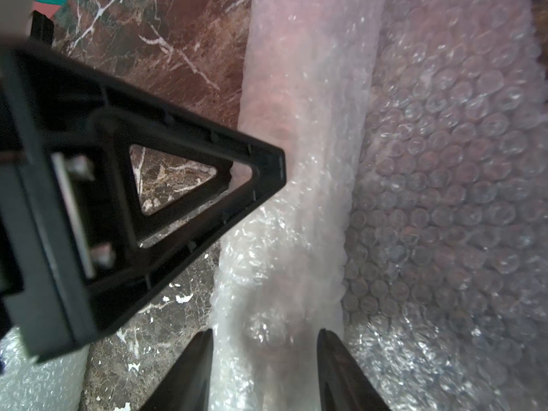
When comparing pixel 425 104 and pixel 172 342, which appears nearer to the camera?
pixel 425 104

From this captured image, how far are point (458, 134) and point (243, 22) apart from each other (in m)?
0.190

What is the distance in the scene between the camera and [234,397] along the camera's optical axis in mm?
101

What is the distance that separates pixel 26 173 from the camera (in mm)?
51

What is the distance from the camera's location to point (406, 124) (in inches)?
5.56

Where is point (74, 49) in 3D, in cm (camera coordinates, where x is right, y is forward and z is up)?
(-32.7, 36.6, 23.7)

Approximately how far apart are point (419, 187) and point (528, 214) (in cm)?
4.5

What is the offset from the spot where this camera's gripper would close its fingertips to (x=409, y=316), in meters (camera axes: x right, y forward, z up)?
(0.078, 0.034, -0.004)

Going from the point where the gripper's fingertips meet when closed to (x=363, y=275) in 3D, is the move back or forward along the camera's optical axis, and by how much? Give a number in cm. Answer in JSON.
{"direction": "forward", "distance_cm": 4.7}

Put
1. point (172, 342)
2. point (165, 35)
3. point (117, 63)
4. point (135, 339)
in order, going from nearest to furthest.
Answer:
point (172, 342) → point (135, 339) → point (165, 35) → point (117, 63)

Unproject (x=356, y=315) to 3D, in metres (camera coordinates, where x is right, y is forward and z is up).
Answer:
(0.049, 0.139, -0.062)

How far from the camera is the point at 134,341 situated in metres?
0.219

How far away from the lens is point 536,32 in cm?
12.2

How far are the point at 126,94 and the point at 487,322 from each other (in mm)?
175

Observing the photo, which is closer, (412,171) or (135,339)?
(412,171)

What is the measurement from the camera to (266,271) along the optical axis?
11.7 cm

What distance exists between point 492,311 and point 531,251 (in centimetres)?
3.1

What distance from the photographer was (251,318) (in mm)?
110

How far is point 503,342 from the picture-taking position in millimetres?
111

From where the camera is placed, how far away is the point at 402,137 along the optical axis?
0.141 m

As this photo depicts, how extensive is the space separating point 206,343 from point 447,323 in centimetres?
12.1

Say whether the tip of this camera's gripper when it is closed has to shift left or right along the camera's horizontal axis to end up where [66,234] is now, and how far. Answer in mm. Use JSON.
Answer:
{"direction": "left", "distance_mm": 49}

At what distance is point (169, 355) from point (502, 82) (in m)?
0.289

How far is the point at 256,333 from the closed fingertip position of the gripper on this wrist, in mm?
14

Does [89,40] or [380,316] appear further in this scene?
[89,40]

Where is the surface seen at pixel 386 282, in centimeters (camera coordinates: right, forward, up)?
(6.4, 13.5, -4.2)

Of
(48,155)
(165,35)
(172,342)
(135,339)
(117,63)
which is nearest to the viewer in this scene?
(48,155)
